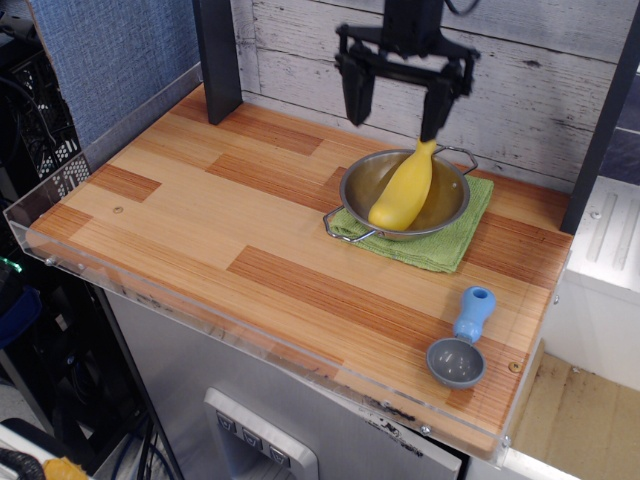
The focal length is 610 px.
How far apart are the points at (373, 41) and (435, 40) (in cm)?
4.3
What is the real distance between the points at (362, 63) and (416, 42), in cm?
4.5
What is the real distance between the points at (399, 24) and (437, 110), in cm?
6.3
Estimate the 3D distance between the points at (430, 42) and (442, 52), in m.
0.017
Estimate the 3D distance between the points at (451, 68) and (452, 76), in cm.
0.6
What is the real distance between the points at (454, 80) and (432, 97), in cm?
1.8
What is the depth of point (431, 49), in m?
0.404
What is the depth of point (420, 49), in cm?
40.3
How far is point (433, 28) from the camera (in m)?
0.416
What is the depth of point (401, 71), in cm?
42.2
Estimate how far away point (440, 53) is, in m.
0.399
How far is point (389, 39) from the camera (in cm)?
40.6
